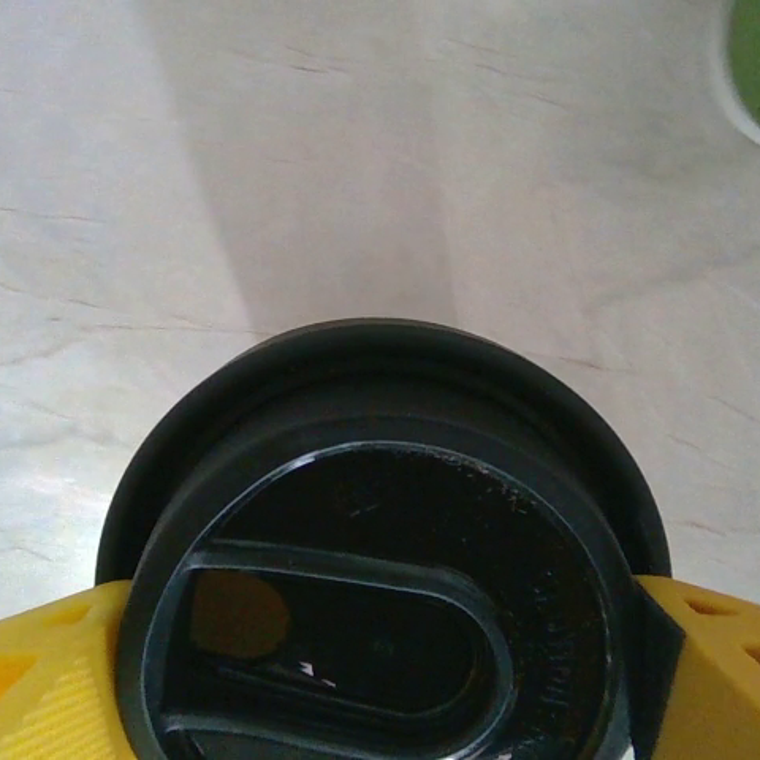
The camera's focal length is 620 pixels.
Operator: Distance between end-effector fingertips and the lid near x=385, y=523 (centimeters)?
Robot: 2.0 centimeters
